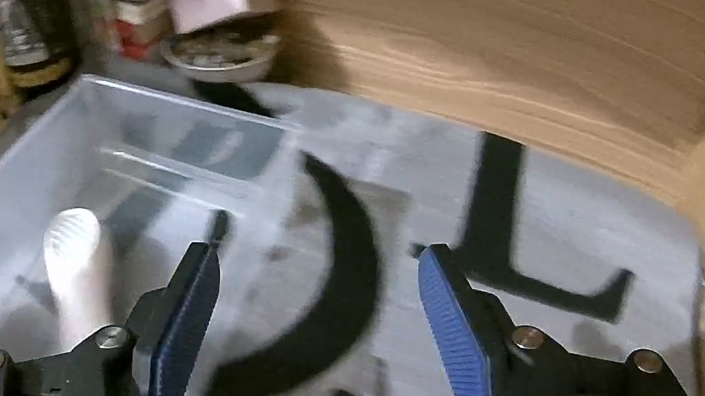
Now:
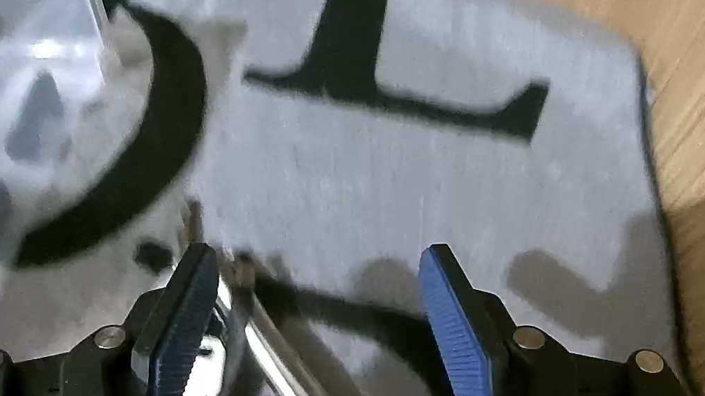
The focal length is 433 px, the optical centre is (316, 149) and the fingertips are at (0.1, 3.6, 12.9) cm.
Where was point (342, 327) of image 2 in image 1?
out of view
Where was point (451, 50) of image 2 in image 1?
[564, 233]
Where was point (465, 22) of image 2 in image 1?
[575, 208]
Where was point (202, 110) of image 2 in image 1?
[377, 276]
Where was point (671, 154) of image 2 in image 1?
out of view
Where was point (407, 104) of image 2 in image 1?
[531, 282]
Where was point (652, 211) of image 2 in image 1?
[693, 375]
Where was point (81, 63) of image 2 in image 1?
[260, 207]
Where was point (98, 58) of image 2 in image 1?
[277, 205]
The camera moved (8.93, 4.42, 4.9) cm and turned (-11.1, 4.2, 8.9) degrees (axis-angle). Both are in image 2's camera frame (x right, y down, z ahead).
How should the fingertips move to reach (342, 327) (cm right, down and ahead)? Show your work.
In image 1: out of view, so can't triangulate
Depth: about 15.8 cm
Right of the camera: about 1.0 cm
Down from the camera: about 6.9 cm
From the fingertips = (right, down, depth) - fingertips = (1.0, 6.9, 15.8) - (0.1, 3.6, 12.9) = (0.9, 3.3, 2.9) cm
Between the fingers? no
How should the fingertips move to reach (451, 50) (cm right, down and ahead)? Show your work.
In image 1: (564, 233)
Lens distortion: too large to triangulate
Depth: about 25.4 cm
Right of the camera: about 8.4 cm
Down from the camera: about -6.1 cm
From the fingertips = (right, down, depth) - fingertips = (8.4, -6.1, 25.4) - (0.1, 3.6, 12.9) = (8.3, -9.7, 12.5) cm
Between the fingers? no
